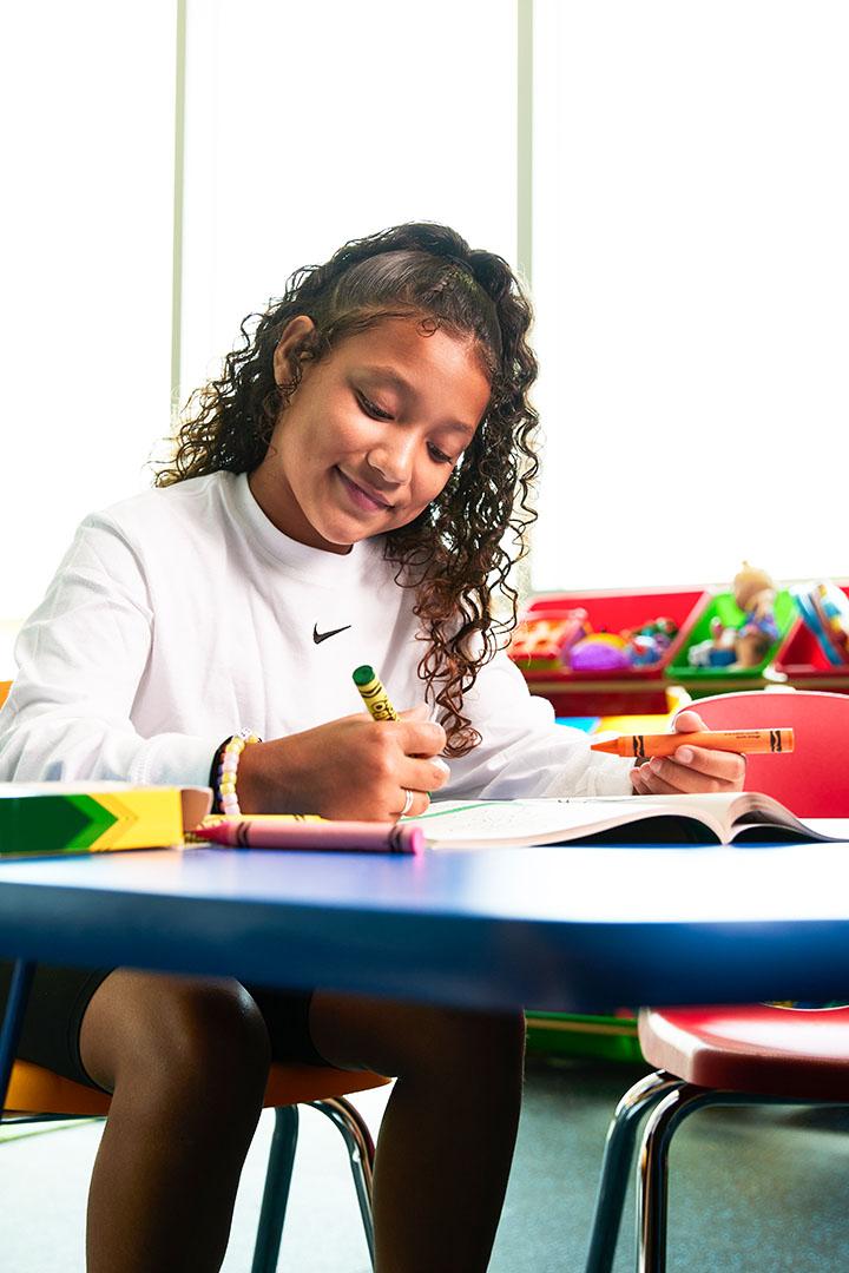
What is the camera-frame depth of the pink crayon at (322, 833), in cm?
58.4
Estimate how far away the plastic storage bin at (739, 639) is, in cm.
276.6
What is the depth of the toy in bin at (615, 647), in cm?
292.6
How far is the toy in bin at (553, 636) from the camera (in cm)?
305.5
